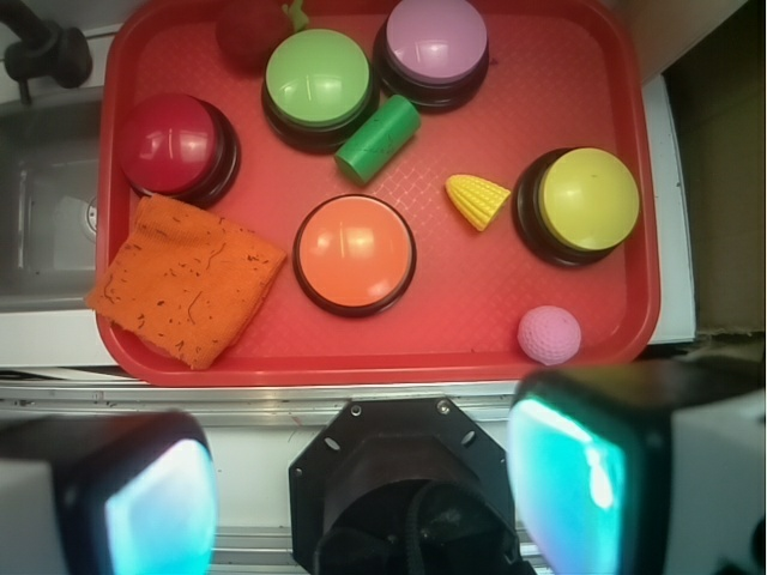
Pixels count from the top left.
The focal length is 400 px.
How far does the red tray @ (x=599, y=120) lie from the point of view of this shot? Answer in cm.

About 29.6 centimeters from the camera.

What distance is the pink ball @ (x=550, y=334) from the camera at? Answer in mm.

Approximately 265 millimeters.

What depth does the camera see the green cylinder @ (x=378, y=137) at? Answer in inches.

It's 10.3 inches away.

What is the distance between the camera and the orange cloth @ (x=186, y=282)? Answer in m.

Somewhere near 0.268 meters.

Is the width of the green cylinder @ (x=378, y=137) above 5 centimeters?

no

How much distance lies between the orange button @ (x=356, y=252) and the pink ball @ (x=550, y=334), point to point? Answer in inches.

Around 5.6 inches, point to point.

